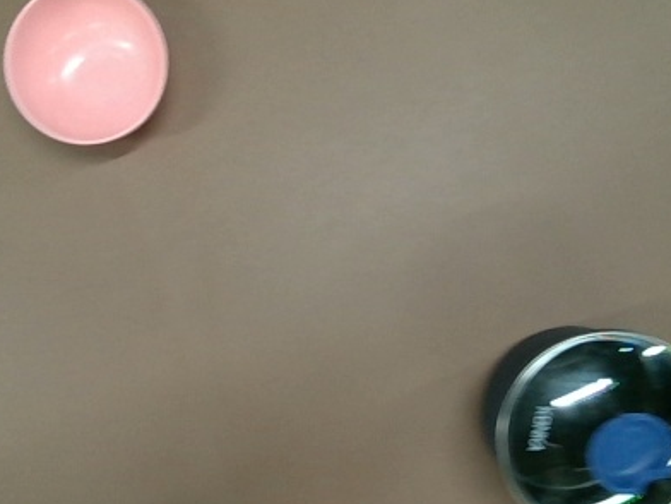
(1) please estimate depth for the spot at 531,9
No need to be exact. Spell it out.
Solution: sixty-one centimetres
(2) Let me check the distance from the spot at 249,208 to the spot at 529,206. No need to be exact. Spell it out.
Solution: twenty-five centimetres
(3) how far is the spot at 413,227 from the spot at 276,230 in real life
No need to be exact. Spell it out.
Solution: twelve centimetres
(4) What's the distance to the spot at 249,208 from the camera position? No need to be exact. Spell it out.
Solution: sixty-one centimetres
(5) From the camera, how far is the spot at 182,414? No need to be exact. Spell it out.
Solution: sixty centimetres
